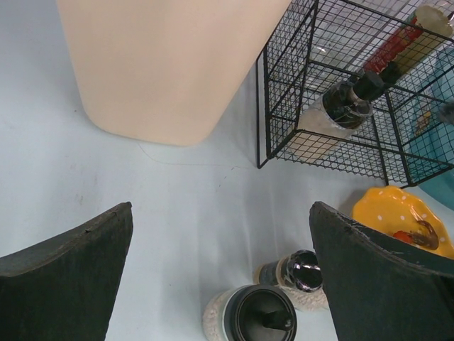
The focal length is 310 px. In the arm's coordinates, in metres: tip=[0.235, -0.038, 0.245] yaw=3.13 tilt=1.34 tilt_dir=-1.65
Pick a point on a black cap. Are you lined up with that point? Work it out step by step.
Black cap: pixel (259, 319)
Spot straight below the gripper: (164, 274)
Offset right in the picture ≈ 0.074 m
Offset up in the picture ≈ -0.047 m
Picture right, in the arm's axes = (cos(yaw), sin(yaw)) = (cos(3.13), sin(3.13)) = (-1.000, 0.012)
Picture up, in the arm's axes = (-sin(yaw), cos(yaw)) = (-0.012, -1.000)
Move = offset right × picture right + offset up × picture up = 0.074 × (-1.000, 0.012) + (-0.047) × (-0.012, -1.000) = (-0.073, 0.048) m
Goal = tip + move = (0.235, -0.038) + (-0.073, 0.048) = (0.162, 0.010) m
Distance to move = √((-0.073)² + 0.048²) = 0.087 m
Lined up (within 0.02 m)? 0.087 ≥ 0.02, so no
